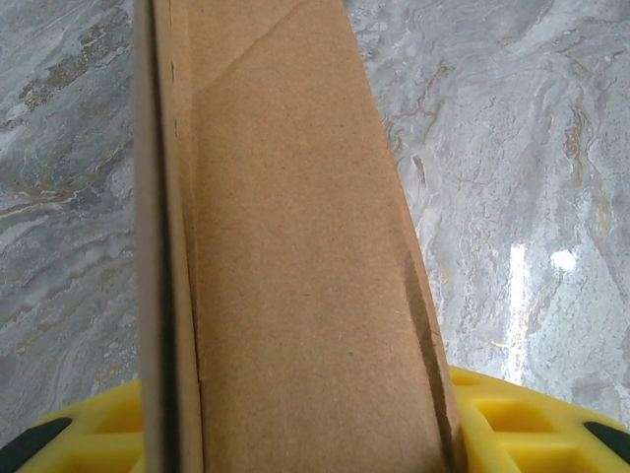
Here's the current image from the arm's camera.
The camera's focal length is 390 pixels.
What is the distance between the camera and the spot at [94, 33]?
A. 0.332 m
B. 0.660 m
A.
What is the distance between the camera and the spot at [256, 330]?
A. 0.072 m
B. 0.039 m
A.
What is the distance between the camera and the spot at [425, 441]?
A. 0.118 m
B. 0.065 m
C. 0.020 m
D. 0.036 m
B.
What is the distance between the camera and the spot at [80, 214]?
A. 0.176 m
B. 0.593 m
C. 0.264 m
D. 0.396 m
C.
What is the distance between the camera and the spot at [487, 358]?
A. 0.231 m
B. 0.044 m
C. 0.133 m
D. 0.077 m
A.
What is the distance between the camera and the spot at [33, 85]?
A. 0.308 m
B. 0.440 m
A.
